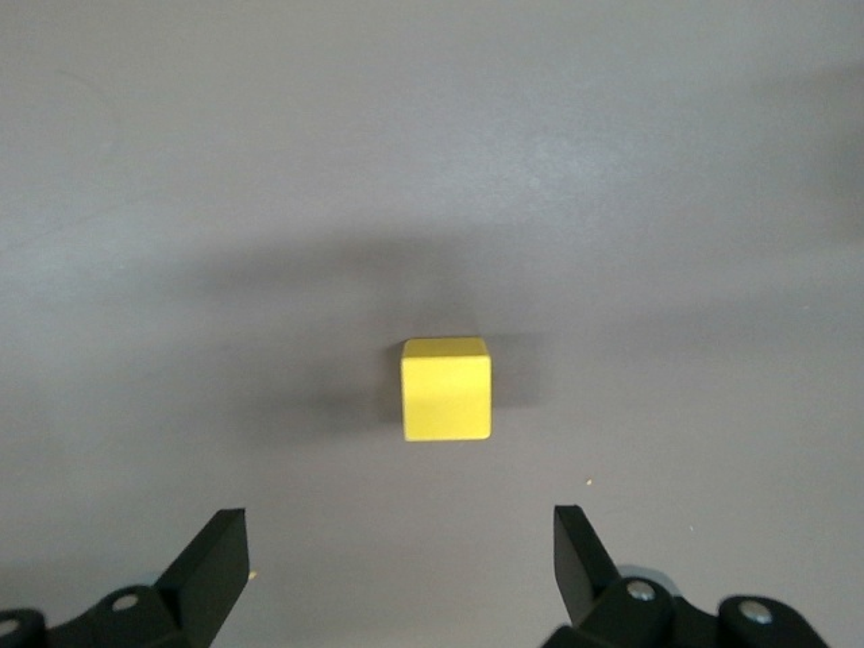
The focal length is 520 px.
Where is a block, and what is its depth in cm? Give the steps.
Position in the image: (446, 388)
Edge pixels: (446, 338), (446, 440)
Apparent span = 440 - 338 = 102 px
True span ≈ 6.2 cm
Depth = focal length · true span / apparent span = 520 · 6.2 / 102 = 31.6 cm
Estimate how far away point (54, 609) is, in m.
0.379
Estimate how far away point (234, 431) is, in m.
0.350
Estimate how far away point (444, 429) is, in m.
0.298
